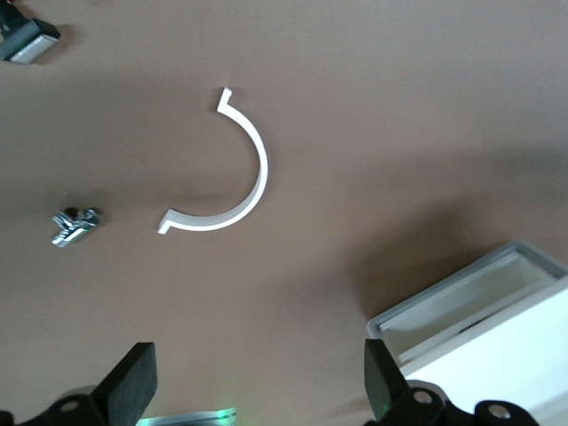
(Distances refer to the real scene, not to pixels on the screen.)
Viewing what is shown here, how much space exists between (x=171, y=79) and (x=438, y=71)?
311 mm

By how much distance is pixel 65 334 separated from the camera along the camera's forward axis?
1.657ft

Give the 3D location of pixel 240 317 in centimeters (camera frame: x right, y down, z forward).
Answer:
(-6.7, 16.2, 54.3)

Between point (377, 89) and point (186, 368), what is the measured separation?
1.667 feet

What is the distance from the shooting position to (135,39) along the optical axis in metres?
0.360

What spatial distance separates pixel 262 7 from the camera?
366mm

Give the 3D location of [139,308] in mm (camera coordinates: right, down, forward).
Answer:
(-209, 138, 506)

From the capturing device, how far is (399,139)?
17.89 inches

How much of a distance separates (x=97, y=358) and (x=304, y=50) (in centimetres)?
52.5

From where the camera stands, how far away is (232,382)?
604 mm

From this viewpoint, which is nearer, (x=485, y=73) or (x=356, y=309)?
(x=485, y=73)

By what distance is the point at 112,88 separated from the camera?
37.6 centimetres

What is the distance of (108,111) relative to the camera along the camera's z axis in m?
0.386

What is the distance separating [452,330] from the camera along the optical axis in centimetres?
50.4

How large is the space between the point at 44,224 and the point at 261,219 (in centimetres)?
26.7

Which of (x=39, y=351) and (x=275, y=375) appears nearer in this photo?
(x=39, y=351)

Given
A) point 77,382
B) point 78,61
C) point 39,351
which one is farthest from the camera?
point 77,382

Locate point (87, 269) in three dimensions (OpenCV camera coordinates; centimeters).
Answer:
(-26.0, 7.5, 46.6)

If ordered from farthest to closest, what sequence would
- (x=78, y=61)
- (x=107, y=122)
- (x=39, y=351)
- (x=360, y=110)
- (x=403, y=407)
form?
(x=39, y=351) → (x=360, y=110) → (x=107, y=122) → (x=78, y=61) → (x=403, y=407)

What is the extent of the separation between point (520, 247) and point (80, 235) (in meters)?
0.636

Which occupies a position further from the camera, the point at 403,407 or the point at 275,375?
the point at 275,375

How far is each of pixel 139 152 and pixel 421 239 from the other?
41.0cm

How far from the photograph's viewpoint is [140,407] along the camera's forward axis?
13.3 cm
